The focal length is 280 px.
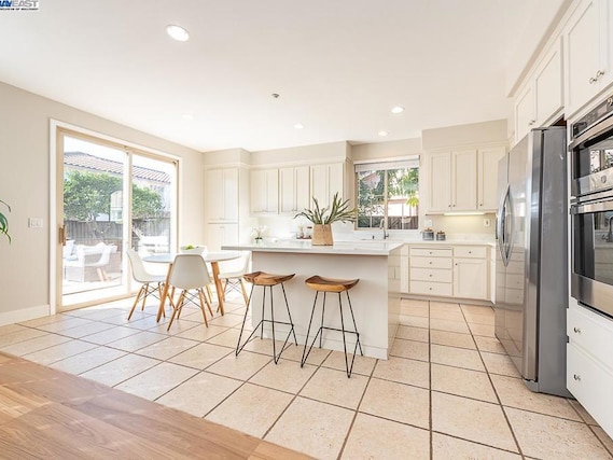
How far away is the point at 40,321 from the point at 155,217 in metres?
2.08

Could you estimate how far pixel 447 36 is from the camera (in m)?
2.22

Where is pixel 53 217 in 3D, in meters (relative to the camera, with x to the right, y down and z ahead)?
(-3.10, -0.16, 3.60)

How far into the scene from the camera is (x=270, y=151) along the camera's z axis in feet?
18.2

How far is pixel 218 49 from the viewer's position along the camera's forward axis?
247cm

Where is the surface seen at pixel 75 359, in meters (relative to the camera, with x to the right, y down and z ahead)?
(-1.90, 1.07, 2.42)

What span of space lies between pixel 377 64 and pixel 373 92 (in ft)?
1.79

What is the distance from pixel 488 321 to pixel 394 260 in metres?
1.67

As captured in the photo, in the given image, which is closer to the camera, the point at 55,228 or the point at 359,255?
the point at 359,255

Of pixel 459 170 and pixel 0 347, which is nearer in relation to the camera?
pixel 0 347

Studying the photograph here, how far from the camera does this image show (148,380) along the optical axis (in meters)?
2.07

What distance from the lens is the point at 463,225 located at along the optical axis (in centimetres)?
431

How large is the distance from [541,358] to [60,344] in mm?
3945

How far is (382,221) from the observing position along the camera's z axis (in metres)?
5.01

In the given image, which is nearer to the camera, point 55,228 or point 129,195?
point 55,228

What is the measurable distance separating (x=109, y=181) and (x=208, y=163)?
1.85 metres

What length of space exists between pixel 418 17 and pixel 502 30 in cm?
71

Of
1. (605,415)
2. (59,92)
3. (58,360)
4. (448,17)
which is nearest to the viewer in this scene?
(605,415)

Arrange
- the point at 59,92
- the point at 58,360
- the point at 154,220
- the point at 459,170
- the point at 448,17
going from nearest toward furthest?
the point at 448,17, the point at 58,360, the point at 59,92, the point at 459,170, the point at 154,220

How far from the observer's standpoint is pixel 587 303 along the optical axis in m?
1.50

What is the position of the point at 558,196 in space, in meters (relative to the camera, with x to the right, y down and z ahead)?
(1.60, -0.21, 1.69)

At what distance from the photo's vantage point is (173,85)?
3.11 metres

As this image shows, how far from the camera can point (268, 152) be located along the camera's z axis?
219 inches
